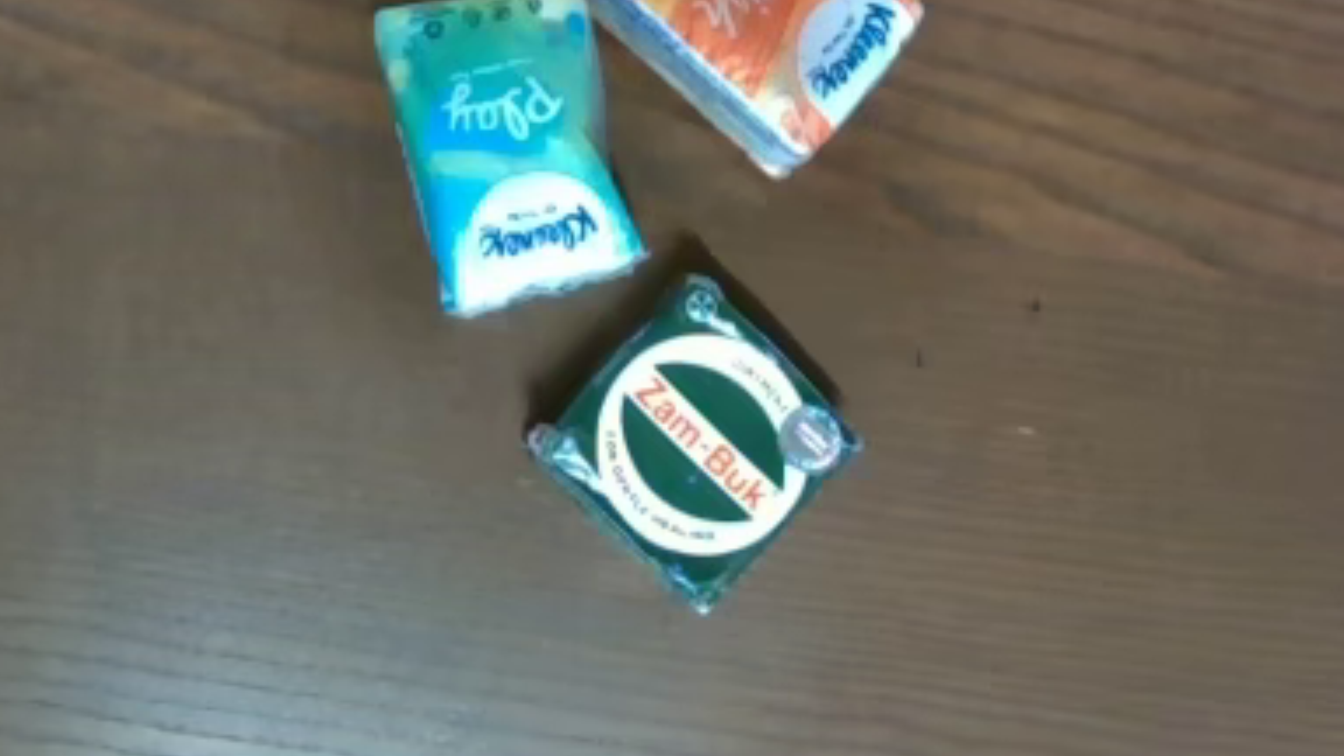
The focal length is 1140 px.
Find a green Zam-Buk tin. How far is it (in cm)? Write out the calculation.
Position in the image: (694, 449)
Edges: (613, 529), (781, 356)
Apparent span = √((781 - 613)² + (529 - 356)²) = 241 px
Physical span ≈ 6.2 cm
Distance from the camera = focal length · physical span / apparent span = 1140 · 6.2 / 241 = 29.3 cm
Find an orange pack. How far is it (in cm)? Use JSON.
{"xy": [771, 22], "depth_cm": 28.5}
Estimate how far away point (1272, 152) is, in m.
0.34
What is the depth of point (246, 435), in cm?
30.0
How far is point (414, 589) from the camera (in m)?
0.31
